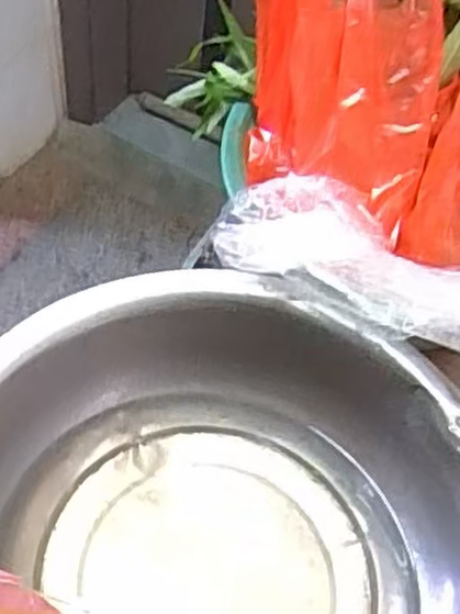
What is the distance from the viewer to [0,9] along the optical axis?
1.637 meters

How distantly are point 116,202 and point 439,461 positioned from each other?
105.3cm

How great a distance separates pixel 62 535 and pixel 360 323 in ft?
0.953

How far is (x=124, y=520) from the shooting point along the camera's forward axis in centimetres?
63.3

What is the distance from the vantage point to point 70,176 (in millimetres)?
1554

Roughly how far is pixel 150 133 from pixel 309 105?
1.005 metres

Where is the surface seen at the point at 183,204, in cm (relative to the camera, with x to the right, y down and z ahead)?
(-8.9, -18.9, 151.3)

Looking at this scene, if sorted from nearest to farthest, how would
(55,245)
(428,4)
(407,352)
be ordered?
(407,352) < (428,4) < (55,245)

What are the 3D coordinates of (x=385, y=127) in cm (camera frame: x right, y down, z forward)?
(12.5, -14.4, 68.0)

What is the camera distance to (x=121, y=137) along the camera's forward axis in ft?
5.377

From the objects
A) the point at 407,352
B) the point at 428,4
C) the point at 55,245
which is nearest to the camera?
the point at 407,352

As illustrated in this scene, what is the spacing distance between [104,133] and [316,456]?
109.5cm

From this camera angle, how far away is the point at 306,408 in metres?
0.683

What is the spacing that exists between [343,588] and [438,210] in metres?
0.314

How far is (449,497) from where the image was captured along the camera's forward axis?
593mm

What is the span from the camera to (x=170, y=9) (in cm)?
157.5

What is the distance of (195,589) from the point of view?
1.986 ft

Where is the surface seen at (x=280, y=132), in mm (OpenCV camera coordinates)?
(43, -152, 727)

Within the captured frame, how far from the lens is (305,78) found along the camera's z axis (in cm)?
69.7

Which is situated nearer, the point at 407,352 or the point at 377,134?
the point at 407,352

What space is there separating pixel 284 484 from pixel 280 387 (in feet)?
0.275

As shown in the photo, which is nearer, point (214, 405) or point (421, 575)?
point (421, 575)

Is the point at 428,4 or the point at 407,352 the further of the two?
the point at 428,4
